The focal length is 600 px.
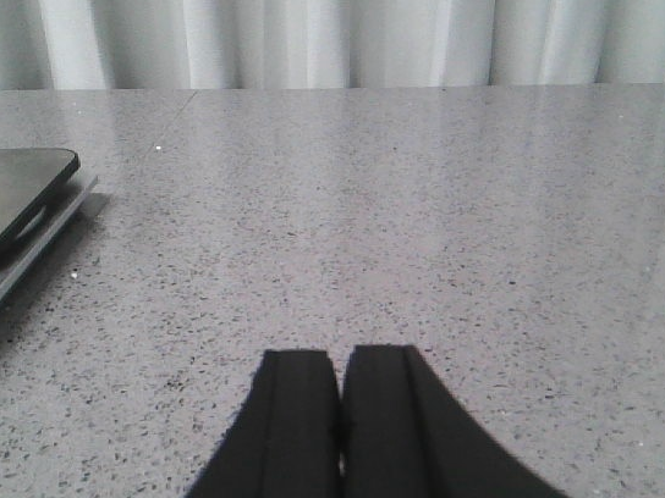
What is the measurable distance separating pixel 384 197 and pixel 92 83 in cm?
43.3

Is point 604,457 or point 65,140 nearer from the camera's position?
point 604,457

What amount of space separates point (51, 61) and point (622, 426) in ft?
2.19

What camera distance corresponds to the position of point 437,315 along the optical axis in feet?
0.91

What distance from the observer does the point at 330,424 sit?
8.7cm

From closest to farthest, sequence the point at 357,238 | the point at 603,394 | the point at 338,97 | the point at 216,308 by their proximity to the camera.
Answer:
the point at 603,394 → the point at 216,308 → the point at 357,238 → the point at 338,97

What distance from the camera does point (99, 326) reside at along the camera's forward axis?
0.893 ft

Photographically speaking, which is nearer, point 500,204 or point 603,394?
point 603,394

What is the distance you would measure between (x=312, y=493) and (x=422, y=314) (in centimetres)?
21.0

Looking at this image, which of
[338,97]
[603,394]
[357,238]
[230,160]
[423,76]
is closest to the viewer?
[603,394]

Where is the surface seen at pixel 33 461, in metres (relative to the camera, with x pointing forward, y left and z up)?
(0.205, 0.100, -0.071)

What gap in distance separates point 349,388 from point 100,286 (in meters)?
0.24

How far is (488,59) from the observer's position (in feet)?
2.19

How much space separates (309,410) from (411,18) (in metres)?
0.63

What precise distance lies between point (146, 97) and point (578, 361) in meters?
0.53

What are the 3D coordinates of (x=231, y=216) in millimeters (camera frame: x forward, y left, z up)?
(372, 63, 20)

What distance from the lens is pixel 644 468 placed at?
0.661 feet

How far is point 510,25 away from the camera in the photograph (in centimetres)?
65.6

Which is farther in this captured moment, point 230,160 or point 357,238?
point 230,160

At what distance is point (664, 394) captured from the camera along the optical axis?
0.23 m

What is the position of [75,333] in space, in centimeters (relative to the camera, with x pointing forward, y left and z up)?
(26.8, 11.4, -3.7)

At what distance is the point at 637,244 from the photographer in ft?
1.10

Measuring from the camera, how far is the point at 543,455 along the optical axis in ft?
0.68
